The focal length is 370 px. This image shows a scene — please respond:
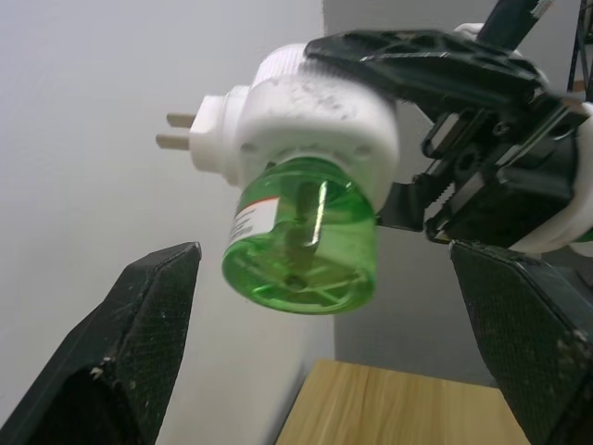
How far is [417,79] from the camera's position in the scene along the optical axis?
99 mm

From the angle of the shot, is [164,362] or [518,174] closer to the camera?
[164,362]

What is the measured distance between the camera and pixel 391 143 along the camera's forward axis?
0.353 ft

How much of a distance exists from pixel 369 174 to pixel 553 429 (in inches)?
2.85

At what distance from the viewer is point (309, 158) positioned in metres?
0.099

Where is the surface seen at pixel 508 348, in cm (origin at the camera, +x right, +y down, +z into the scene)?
(4.5, 2.7, 7.6)

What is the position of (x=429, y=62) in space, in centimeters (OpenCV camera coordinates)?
(3.6, -4.3, 9.7)

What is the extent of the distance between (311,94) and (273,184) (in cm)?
2.8

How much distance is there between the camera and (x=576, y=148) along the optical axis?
11.8 cm

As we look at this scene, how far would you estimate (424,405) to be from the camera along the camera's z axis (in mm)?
474

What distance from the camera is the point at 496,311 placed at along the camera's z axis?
0.265 feet

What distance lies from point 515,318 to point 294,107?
72mm

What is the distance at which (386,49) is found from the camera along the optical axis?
0.320 ft

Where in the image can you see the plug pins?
[173, 143]

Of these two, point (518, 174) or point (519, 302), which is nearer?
point (519, 302)

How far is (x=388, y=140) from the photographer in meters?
0.106

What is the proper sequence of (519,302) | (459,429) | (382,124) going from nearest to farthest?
(519,302) → (382,124) → (459,429)

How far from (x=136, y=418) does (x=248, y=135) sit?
2.80 inches
